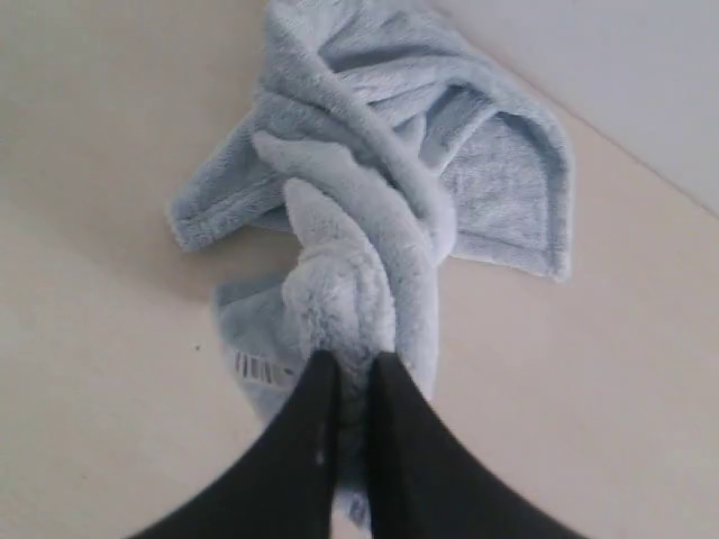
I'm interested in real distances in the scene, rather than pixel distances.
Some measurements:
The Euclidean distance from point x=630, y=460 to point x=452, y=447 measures 40 cm.
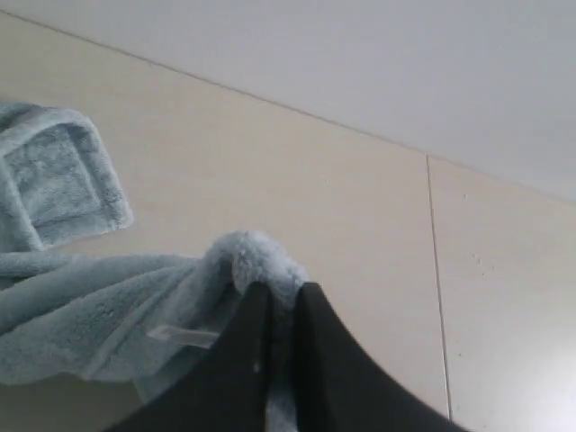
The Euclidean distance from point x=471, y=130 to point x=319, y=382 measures 52 cm.
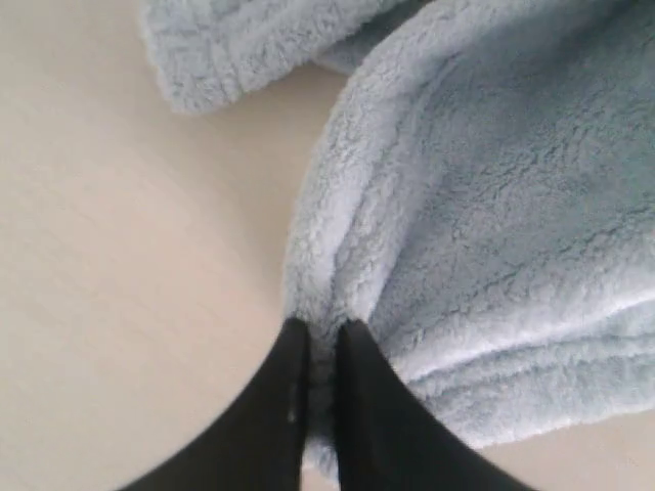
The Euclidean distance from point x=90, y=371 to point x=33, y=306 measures 3 cm.
